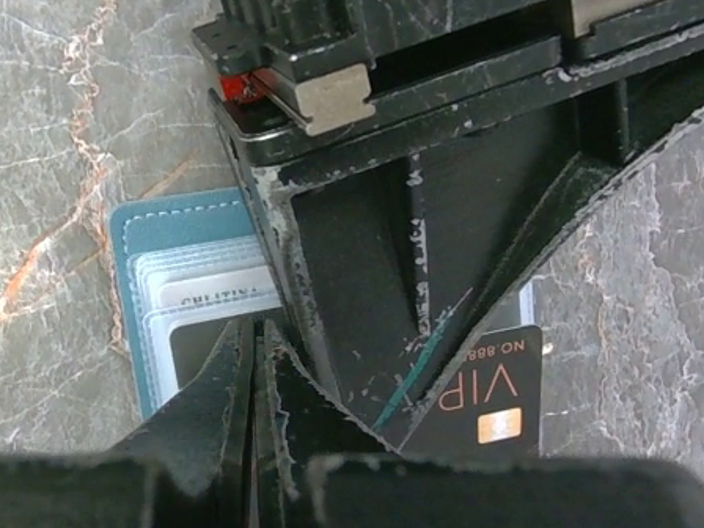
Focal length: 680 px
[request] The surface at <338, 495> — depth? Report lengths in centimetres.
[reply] around 3.3 cm
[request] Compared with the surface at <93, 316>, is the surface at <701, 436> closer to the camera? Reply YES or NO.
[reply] NO
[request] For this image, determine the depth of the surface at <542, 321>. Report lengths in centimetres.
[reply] around 19.9 cm
